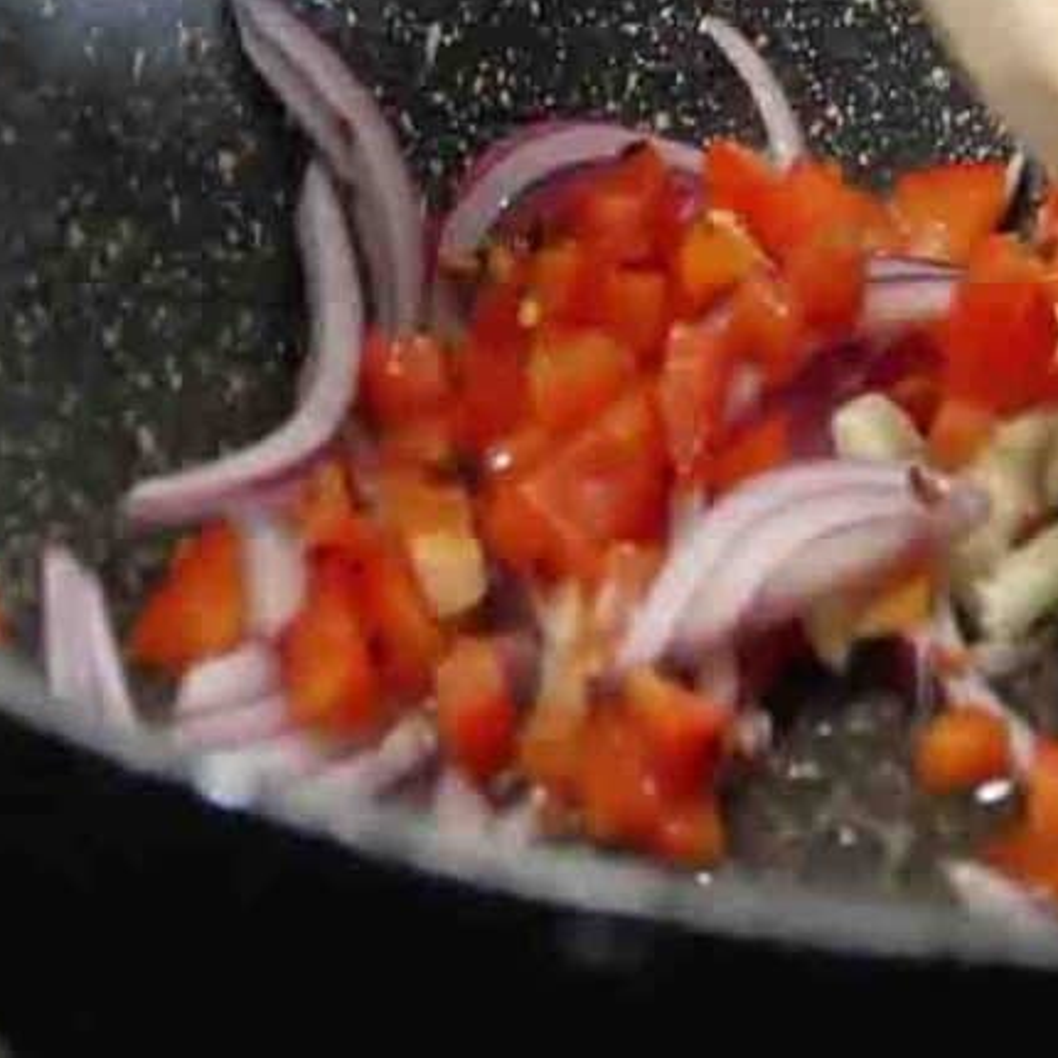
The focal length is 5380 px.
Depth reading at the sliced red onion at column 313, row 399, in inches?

22.9 in

